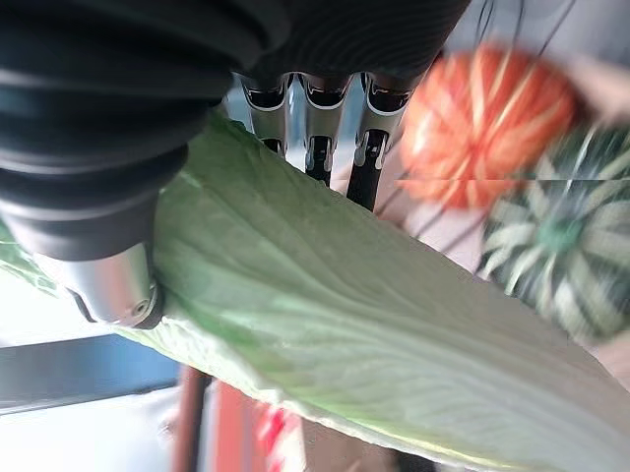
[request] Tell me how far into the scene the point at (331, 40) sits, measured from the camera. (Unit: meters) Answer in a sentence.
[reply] The estimated depth of the point at (331, 40) from the camera is 0.067 m.
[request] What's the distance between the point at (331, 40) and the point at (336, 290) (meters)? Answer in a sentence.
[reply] From the point at (331, 40) to the point at (336, 290) it is 0.071 m.
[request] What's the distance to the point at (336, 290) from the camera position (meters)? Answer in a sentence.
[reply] From the viewpoint of this photo, the point at (336, 290) is 0.108 m away.
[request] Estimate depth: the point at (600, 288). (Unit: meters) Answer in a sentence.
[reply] By my estimate, the point at (600, 288) is 0.338 m from the camera.
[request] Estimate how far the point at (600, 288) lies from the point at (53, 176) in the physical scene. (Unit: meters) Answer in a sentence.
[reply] The actual distance between the point at (53, 176) and the point at (600, 288) is close to 0.469 m.
